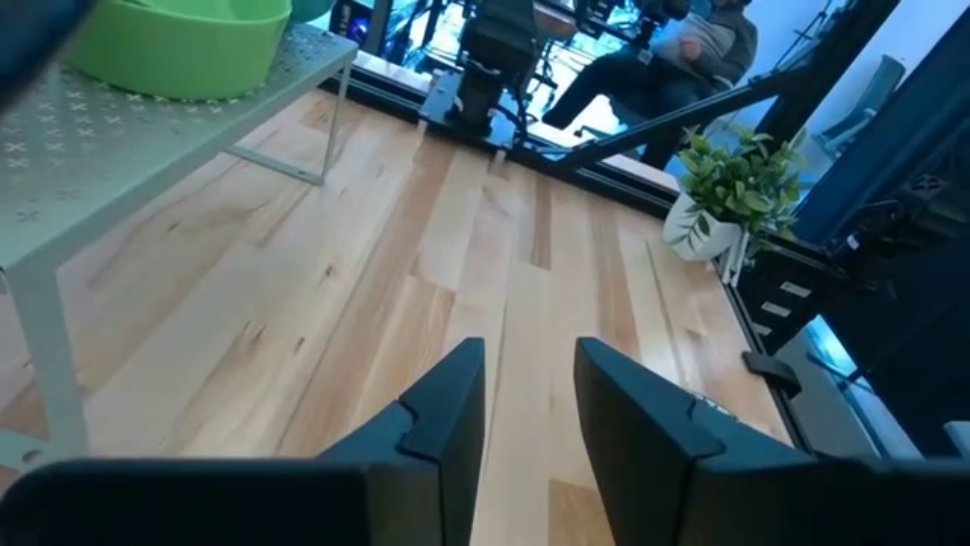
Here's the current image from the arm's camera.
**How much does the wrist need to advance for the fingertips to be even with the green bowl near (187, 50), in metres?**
around 0.148 metres

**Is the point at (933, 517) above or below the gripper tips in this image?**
below

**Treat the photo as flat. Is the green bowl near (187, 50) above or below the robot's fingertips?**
above

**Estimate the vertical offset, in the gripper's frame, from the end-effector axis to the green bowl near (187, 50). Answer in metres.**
up by 0.077 metres

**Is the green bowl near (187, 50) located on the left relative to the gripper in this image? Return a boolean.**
true

